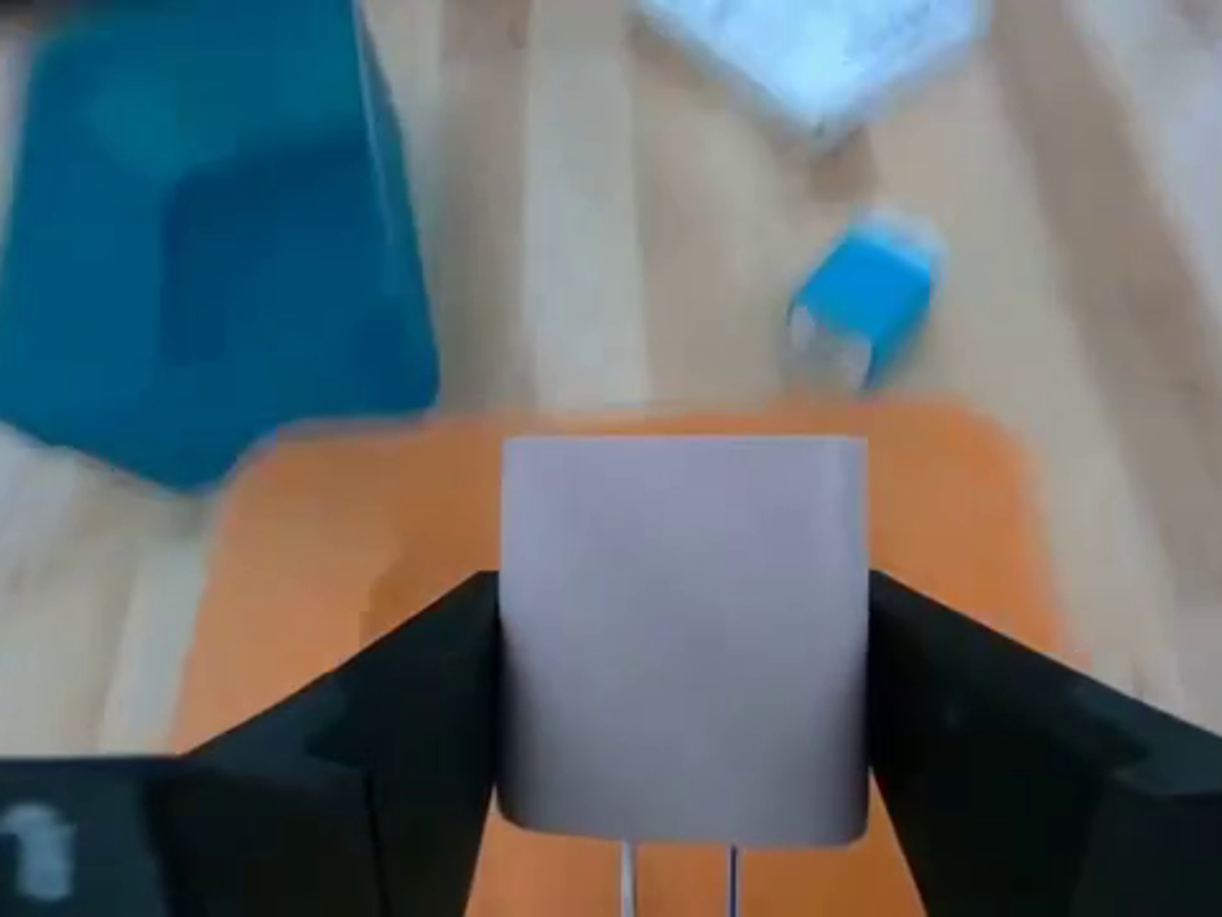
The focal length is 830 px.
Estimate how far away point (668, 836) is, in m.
0.09
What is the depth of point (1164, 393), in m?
0.24
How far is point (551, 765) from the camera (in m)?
0.09
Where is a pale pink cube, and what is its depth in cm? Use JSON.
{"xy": [678, 635], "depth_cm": 8.7}
